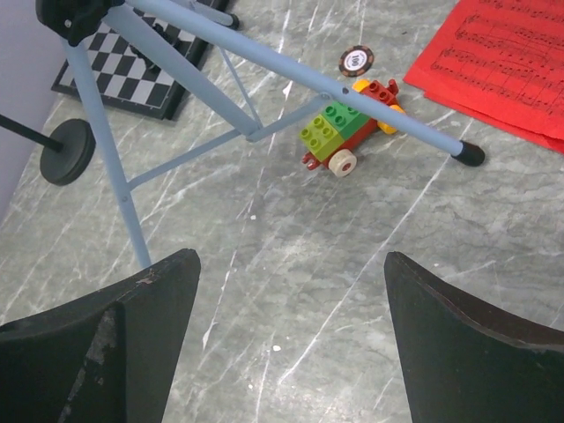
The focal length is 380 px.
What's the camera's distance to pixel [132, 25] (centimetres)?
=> 25.7 cm.
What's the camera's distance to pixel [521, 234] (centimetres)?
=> 30.1 cm.
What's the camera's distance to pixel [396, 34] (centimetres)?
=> 41.3 cm.
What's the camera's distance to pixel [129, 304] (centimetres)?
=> 9.4 cm.
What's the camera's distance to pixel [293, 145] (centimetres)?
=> 43.6 cm.
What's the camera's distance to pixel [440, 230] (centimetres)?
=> 33.3 cm.
